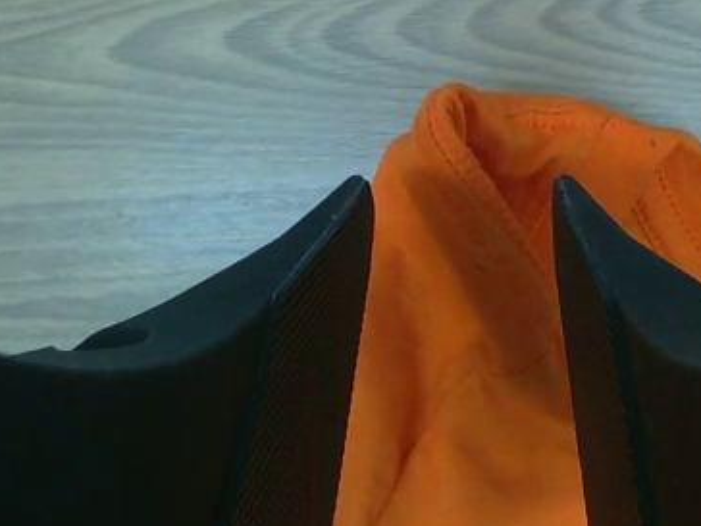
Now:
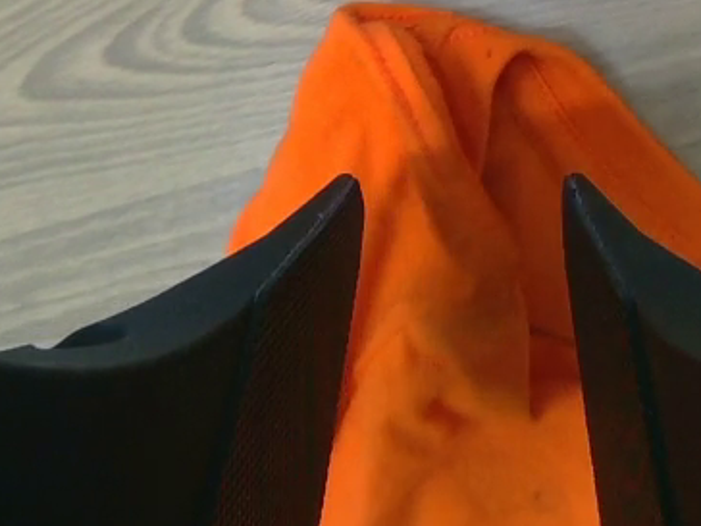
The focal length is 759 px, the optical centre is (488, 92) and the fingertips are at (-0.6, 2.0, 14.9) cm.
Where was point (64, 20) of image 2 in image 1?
out of view
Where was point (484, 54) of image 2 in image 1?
[647, 141]
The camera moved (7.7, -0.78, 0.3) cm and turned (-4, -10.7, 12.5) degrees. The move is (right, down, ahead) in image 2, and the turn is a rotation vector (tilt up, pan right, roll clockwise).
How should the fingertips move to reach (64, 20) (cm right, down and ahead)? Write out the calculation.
Match in image 1: out of view, so can't triangulate
Depth ≈ 22.8 cm
Right of the camera ≈ -12.9 cm
Down from the camera ≈ -2.2 cm
Offset = (right, down, depth) - fingertips = (-12.9, -2.2, 22.8) - (-0.6, 2.0, 14.9) = (-12.3, -4.2, 7.9) cm
Between the fingers? no
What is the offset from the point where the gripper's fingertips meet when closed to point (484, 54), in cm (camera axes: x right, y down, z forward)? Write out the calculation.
Match in image 1: (647, 141)
Lens distortion: small
Corrected for the turn = (647, 141) rotated by (4, 10.7, -12.5) degrees = (803, 36)
Parallax in x = 803 - 484 = 319 px
Pixels from centre = 803 - 488 = 315 px
Depth = (focal length × move right - pixels from centre × move ahead) / parallax = (759 × 7.7 - 315 × 0.3) / 319 = (5844.3 - 94.5) / 319 = 5749.8 / 319 = 18.0 cm
Right of the camera = (x - centre x) × depth / focal length = (484 - 488) × 18.0 / 759 = -0.1 cm
Down from the camera = (y - centre y) × depth / focal length = (54 - 92) × 18.0 / 759 = -0.9 cm
Offset = (right, down, depth) - fingertips = (-0.1, -0.9, 18.0) - (-0.6, 2.0, 14.9) = (0.5, -2.9, 3.1) cm
Between the fingers? no
